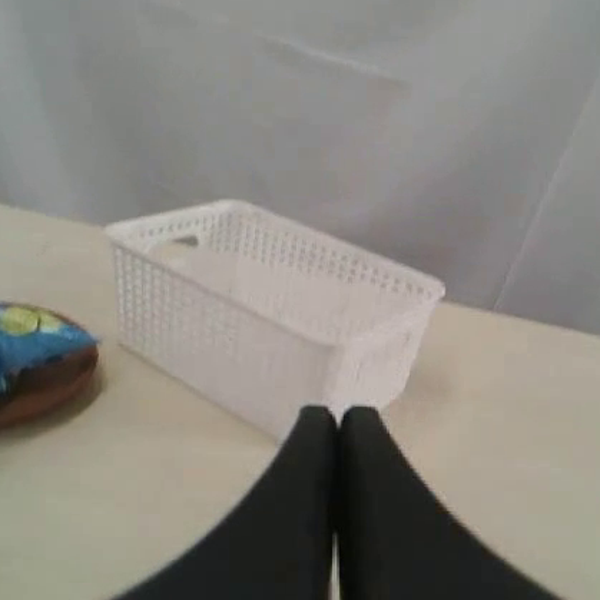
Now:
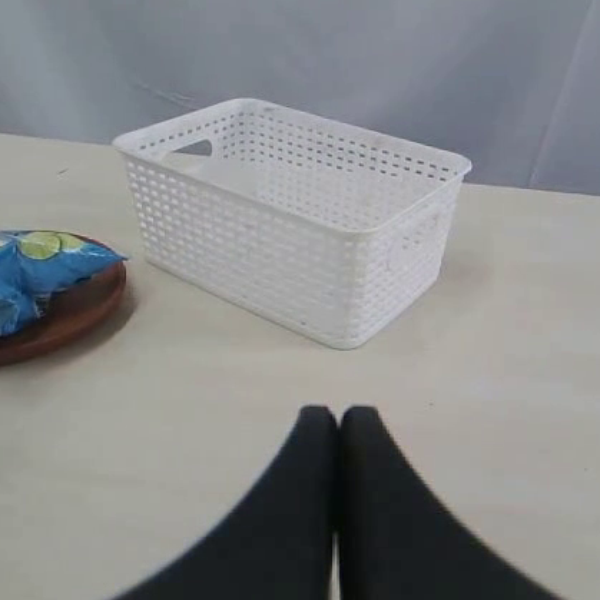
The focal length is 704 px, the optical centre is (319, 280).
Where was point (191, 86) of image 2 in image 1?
[182, 177]
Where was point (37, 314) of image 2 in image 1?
[4, 388]
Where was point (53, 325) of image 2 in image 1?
[18, 400]
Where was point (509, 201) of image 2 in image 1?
[476, 324]
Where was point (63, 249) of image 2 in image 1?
[41, 328]
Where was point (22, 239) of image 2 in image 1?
[1, 314]
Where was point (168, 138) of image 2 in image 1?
[157, 230]
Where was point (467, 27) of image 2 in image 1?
[450, 156]
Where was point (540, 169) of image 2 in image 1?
[508, 295]
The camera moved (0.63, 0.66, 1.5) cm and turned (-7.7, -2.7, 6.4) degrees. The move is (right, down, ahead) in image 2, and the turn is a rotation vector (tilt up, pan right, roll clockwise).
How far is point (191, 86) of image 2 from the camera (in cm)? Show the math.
Same point in image 1: (182, 177)
Lens distortion: small
With the camera's turn undone = (182, 177) rotated by (7.7, 2.7, -6.4) degrees = (197, 94)
Disparity in y = 94 − 86 = 8 px, too small to triangulate
Depth by eye ≈ 105.2 cm
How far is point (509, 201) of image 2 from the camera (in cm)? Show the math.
Same point in image 1: (476, 324)
Lens distortion: small
With the camera's turn undone = (476, 324) rotated by (7.7, 2.7, -6.4) degrees = (510, 209)
Disparity in y = 209 − 201 = 8 px, too small to triangulate
Depth by eye ≈ 66.8 cm
